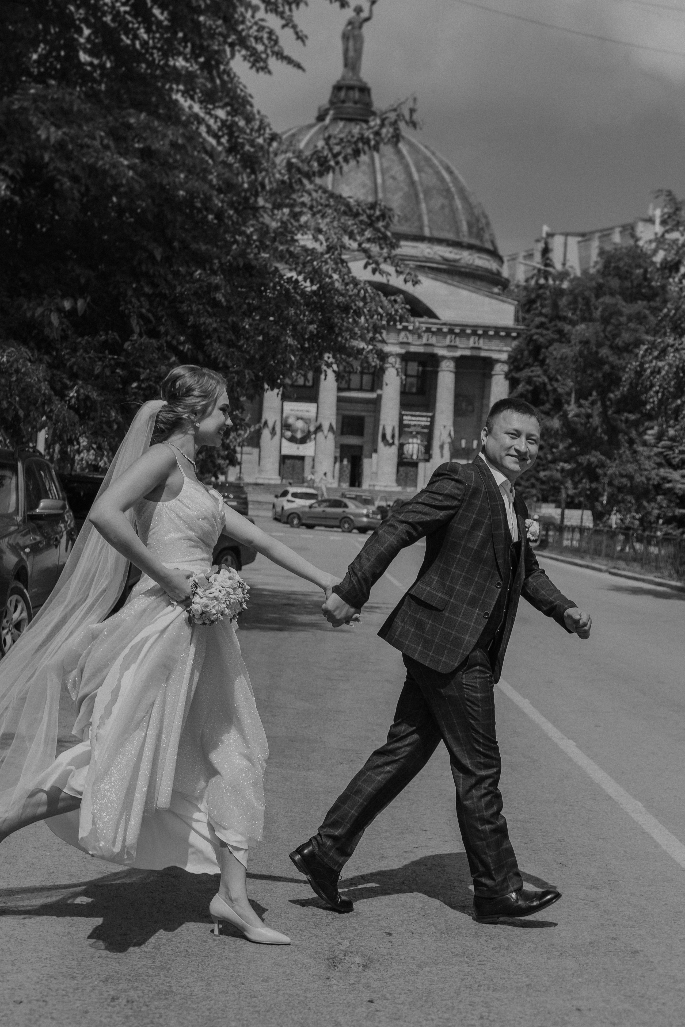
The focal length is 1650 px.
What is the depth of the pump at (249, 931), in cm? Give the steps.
Endpoints: (213, 897), (289, 944)
Actual size ≈ 27.0 cm
Size in pixels = √((289 − 213)² + (944 − 897)²) = 89 px
Distance = focal length × actual size ÷ size in pixels = 1650 × 27.0 ÷ 89 = 500.6 cm
